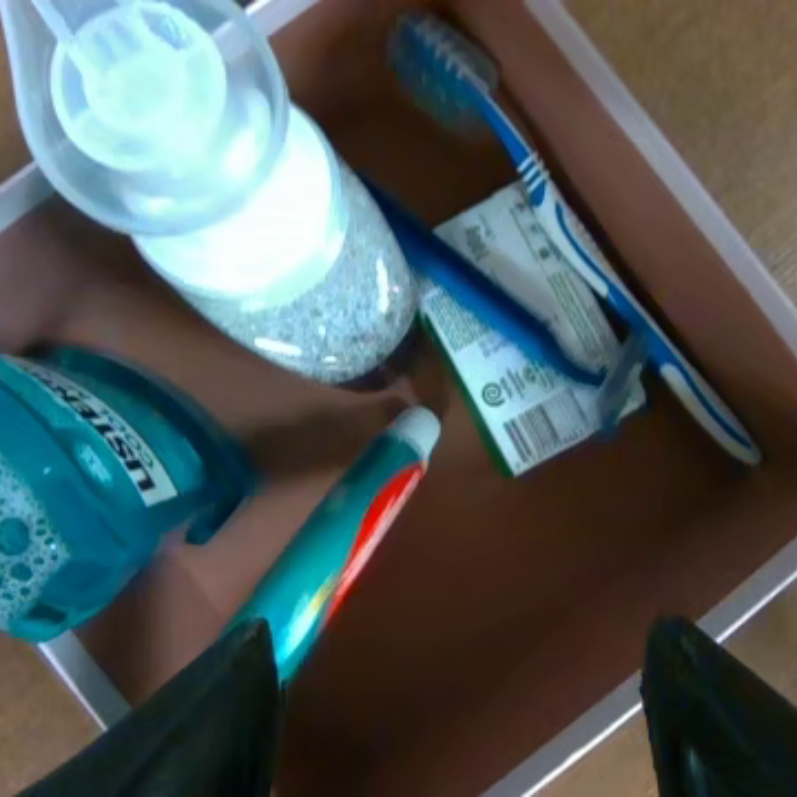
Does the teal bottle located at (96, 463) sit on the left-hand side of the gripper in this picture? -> Yes.
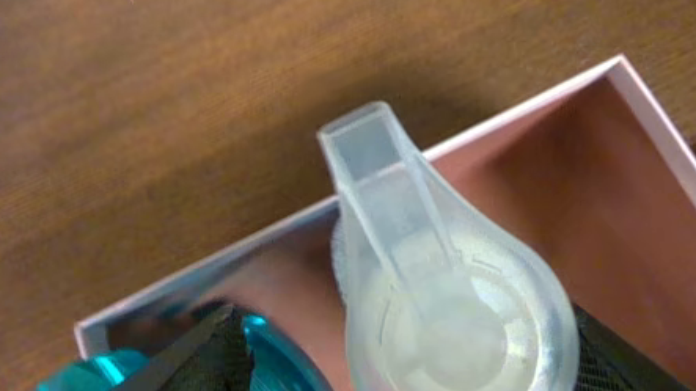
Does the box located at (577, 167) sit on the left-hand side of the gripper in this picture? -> No.
